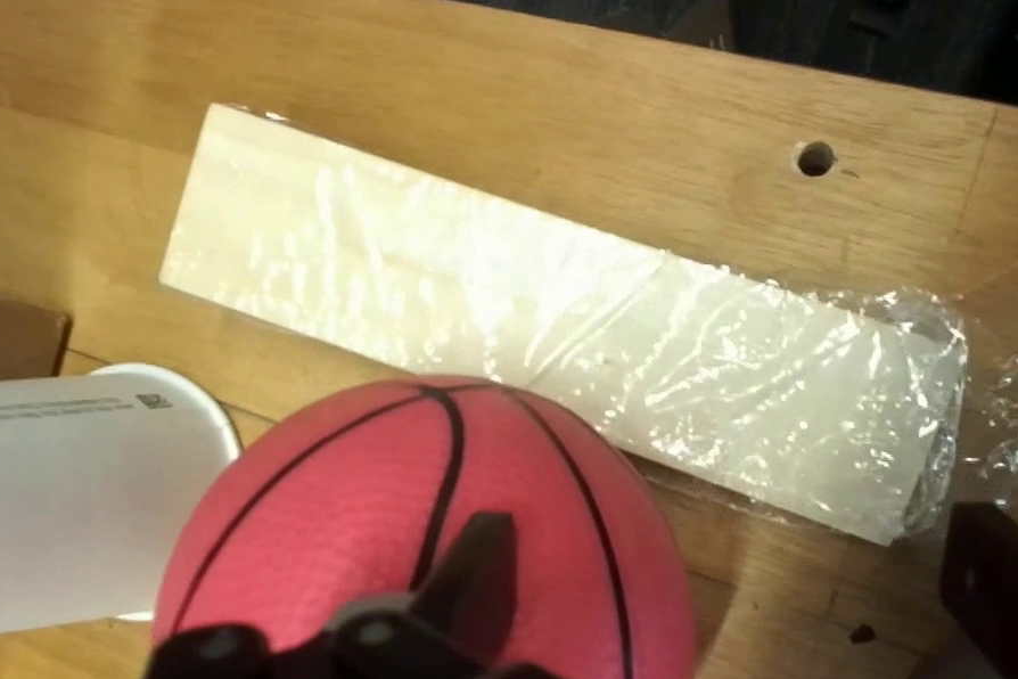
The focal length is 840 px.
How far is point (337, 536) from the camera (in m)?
0.15
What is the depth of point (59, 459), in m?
0.22
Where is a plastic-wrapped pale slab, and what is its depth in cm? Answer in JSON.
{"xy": [566, 320], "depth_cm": 21.9}
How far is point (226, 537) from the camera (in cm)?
15.7
